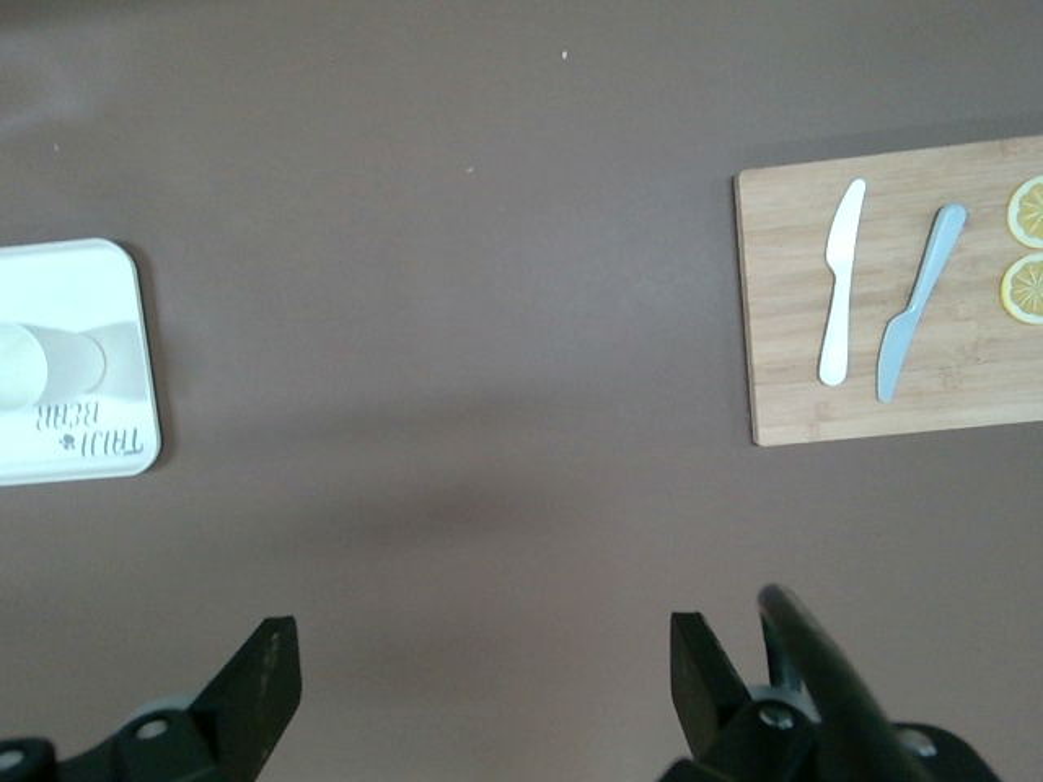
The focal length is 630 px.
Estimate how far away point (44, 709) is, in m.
0.635
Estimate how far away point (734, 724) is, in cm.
10.2
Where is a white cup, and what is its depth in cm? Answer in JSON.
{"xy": [49, 365], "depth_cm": 52.1}
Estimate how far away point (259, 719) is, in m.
0.127
